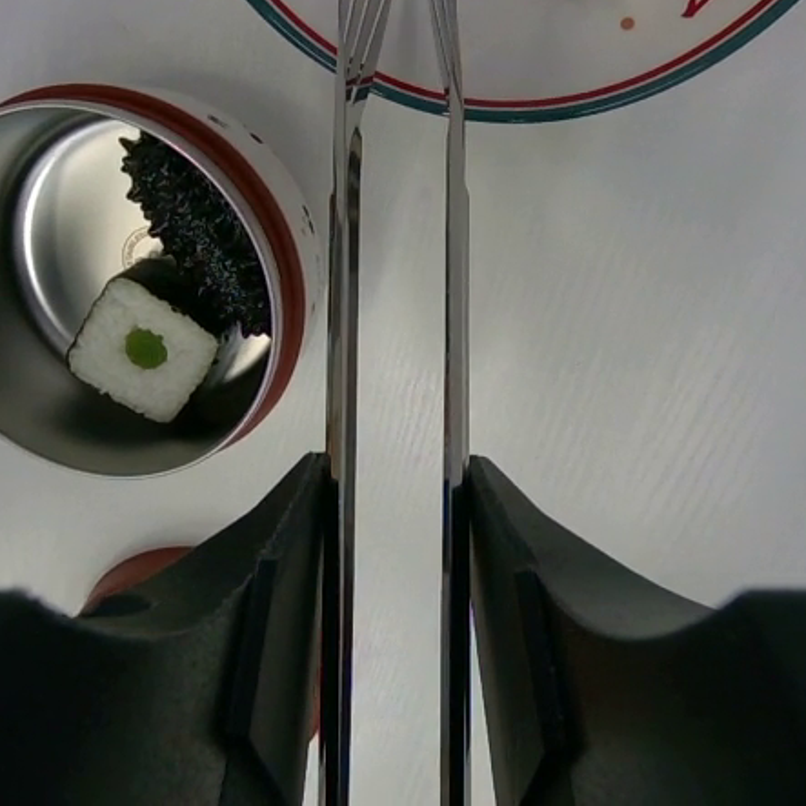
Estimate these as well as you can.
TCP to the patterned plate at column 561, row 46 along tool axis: 4.7 inches
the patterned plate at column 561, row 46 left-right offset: Right: 1.8 inches
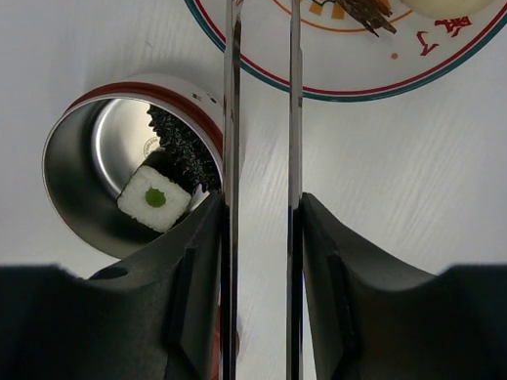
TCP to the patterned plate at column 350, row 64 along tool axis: 4.0 inches
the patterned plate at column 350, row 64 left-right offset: Right: 2.1 inches
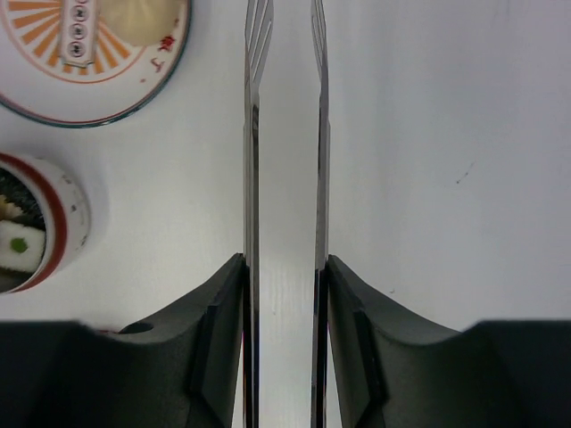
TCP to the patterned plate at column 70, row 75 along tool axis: 7.8 inches
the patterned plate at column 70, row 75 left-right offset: Left: 7.2 inches
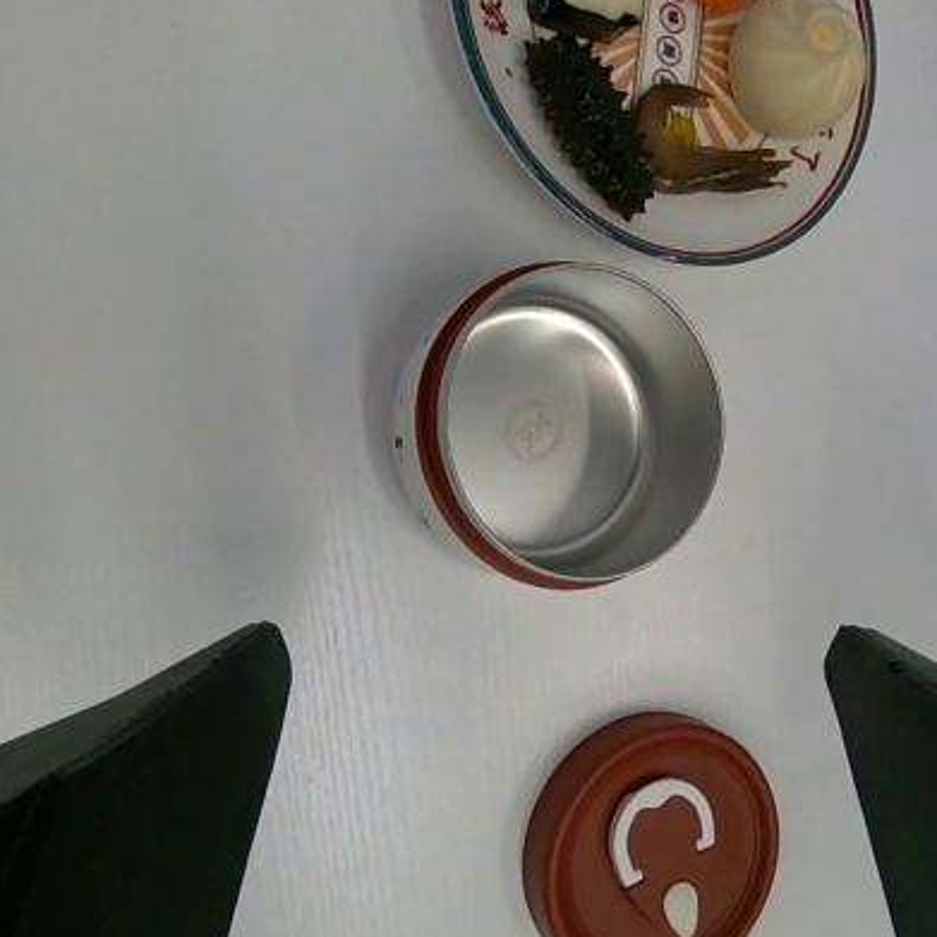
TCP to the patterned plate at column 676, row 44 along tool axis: 12.9 inches
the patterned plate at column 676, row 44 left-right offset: Right: 1.6 inches
